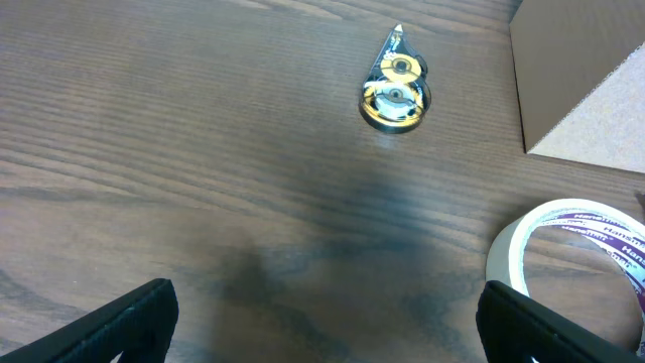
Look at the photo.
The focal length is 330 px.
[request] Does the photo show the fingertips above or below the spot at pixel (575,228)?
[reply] Below
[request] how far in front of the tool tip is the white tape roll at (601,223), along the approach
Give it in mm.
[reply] 76 mm
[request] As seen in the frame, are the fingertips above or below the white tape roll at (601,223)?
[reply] Below
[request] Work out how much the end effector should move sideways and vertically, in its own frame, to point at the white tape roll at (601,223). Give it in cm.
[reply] Right: 14.9 cm, down: 2.4 cm
